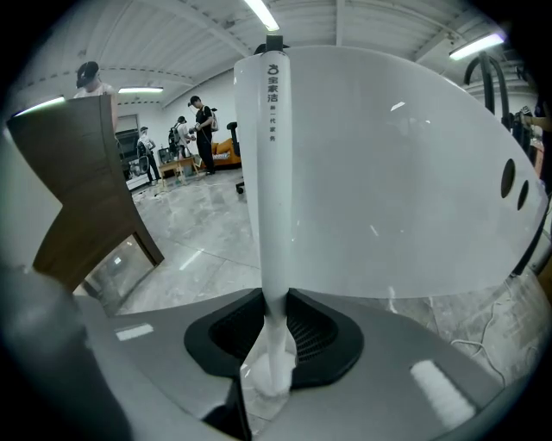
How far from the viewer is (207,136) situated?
2038mm

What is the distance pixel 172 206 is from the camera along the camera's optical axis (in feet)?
3.512

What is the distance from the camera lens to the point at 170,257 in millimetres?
501

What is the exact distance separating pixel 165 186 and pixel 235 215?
244.7 centimetres

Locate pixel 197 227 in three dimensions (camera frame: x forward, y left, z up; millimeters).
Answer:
(714, 470, -30)

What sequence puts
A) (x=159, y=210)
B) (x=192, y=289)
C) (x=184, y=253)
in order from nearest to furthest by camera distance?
1. (x=192, y=289)
2. (x=184, y=253)
3. (x=159, y=210)

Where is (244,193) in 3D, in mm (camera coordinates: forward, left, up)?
(1200, 299, 282)

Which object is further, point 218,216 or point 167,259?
point 218,216

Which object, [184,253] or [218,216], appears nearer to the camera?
[184,253]

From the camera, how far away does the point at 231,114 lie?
2.628 meters

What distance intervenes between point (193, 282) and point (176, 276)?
3.59 inches

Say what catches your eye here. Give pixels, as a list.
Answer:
- tub wall [414,172]
- handle [263,172]

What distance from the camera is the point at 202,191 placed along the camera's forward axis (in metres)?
1.399

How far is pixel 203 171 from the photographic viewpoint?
9.491 feet

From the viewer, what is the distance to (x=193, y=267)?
1.496 feet

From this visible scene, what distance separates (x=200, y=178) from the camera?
2240 mm

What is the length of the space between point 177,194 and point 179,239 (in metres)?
1.226

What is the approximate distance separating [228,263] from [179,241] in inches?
13.99
